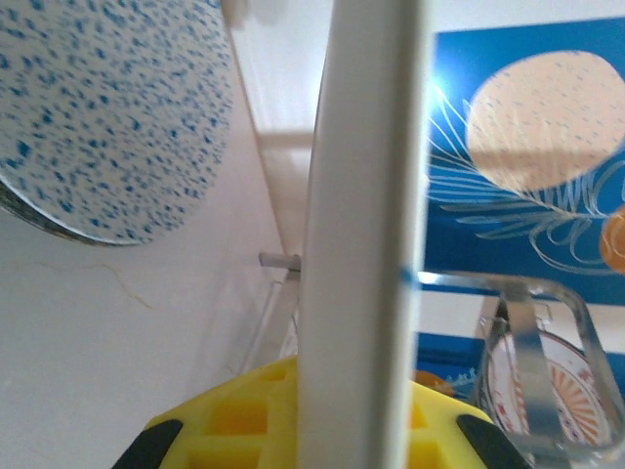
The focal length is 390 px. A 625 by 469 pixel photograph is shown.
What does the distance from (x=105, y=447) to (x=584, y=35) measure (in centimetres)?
55.7

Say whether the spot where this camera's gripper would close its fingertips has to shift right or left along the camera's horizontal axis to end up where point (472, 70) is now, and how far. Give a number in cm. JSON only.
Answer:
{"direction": "right", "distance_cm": 17.2}

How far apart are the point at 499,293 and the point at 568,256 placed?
0.146 metres

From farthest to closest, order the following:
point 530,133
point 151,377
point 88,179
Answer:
point 530,133 → point 151,377 → point 88,179

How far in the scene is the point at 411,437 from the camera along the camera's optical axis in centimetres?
5.8

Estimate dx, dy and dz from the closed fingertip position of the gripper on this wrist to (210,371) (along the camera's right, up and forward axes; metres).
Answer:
(-0.118, -0.122, 0.343)

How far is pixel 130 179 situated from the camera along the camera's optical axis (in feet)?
0.832

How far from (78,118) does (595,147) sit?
51.2 cm

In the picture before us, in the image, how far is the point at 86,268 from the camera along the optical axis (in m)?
0.262

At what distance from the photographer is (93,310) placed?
270 millimetres

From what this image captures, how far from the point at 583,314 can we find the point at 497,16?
1.076 ft

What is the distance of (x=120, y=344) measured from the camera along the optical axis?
0.978 feet

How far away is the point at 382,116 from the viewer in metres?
0.053

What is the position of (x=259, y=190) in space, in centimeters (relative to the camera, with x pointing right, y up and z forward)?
(-7.6, 6.2, 54.6)

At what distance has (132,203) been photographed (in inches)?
10.09

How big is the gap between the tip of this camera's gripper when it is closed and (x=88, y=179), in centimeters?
19.6

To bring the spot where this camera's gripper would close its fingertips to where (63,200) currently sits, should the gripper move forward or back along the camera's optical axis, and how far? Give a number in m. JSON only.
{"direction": "forward", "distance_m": 0.111}

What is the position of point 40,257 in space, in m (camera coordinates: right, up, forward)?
(-0.164, -0.014, 0.229)

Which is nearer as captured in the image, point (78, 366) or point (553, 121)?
point (78, 366)

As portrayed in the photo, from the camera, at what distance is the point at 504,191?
504 millimetres

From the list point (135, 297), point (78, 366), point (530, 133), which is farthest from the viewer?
point (530, 133)

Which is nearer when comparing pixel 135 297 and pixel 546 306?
pixel 135 297

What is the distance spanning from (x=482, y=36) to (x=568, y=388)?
1.343 ft

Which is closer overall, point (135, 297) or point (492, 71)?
point (135, 297)

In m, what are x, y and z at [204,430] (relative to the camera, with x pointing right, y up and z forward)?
(-0.017, -0.032, 0.061)

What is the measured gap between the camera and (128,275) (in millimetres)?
302

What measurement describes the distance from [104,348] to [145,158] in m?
0.143
